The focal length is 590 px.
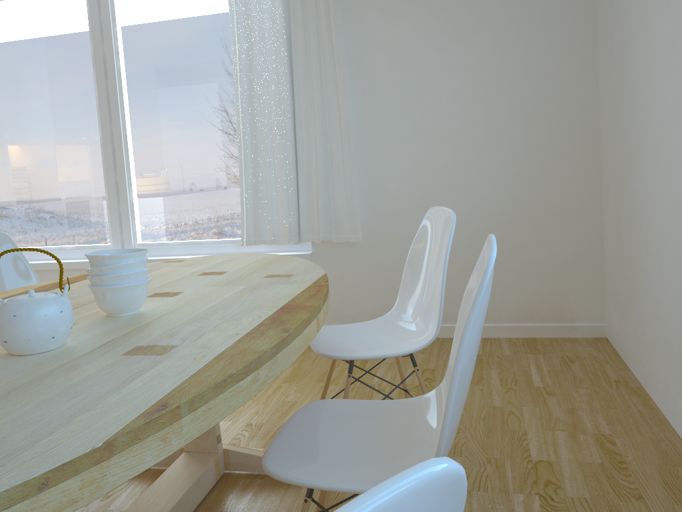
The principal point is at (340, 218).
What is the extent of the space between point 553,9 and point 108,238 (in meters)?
3.19

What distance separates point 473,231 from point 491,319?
54 cm

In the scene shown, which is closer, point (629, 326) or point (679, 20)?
point (679, 20)

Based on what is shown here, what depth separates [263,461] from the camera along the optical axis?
3.92 feet

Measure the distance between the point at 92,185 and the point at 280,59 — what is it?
1.65 metres

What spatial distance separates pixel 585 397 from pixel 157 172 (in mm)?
2911

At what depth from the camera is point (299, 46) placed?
3.52m

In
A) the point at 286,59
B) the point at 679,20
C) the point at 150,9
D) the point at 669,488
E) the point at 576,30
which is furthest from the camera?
the point at 150,9

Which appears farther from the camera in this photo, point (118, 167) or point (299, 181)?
point (118, 167)

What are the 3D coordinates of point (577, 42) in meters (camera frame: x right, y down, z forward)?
(1.30, -0.97, 3.24)

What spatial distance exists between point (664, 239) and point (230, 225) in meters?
2.57

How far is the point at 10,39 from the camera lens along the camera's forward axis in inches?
162

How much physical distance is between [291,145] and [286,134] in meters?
0.07

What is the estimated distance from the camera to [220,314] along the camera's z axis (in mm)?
1414

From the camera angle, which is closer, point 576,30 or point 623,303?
point 623,303

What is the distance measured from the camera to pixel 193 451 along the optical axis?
2079 millimetres

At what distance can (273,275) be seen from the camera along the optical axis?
6.27ft

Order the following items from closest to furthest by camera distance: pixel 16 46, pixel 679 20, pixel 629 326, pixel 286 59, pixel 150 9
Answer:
pixel 679 20 < pixel 629 326 < pixel 286 59 < pixel 150 9 < pixel 16 46

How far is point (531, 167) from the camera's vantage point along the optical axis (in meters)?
3.36

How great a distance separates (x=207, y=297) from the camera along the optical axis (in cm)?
162

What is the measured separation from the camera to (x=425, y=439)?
1.28m

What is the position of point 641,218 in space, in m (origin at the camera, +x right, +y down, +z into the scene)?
(1.29, 0.00, 2.52)

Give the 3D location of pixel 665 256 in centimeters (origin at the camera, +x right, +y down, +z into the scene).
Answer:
(122, 14, 222)
